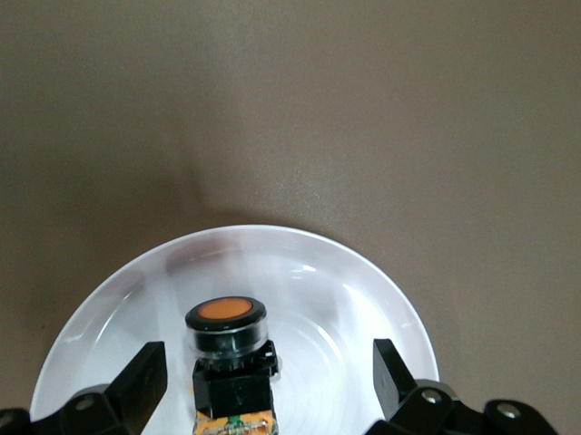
Of the two, the plate at pixel (362, 289) and the switch at pixel (227, 358), the one nearest the camera is the switch.
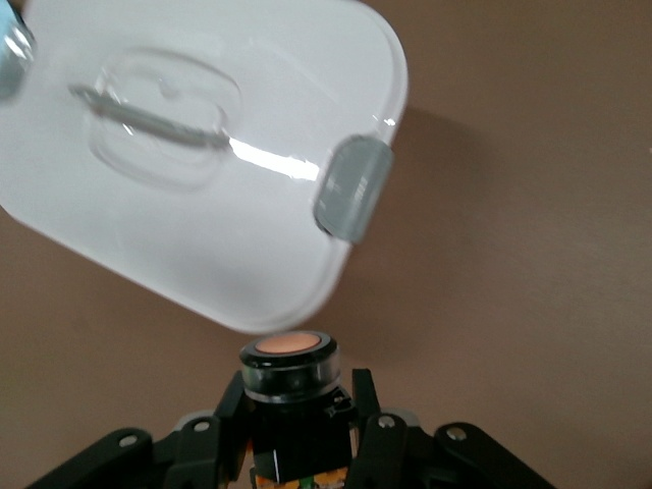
Of the two, pixel (331, 370) and pixel (200, 85), the one nearest the camera is pixel (331, 370).
